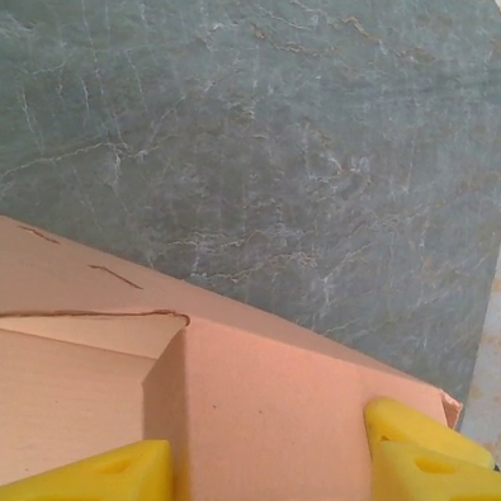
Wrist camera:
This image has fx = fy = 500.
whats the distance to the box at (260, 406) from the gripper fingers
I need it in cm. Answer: The distance separating the box at (260, 406) from the fingertips is 1.5 cm.
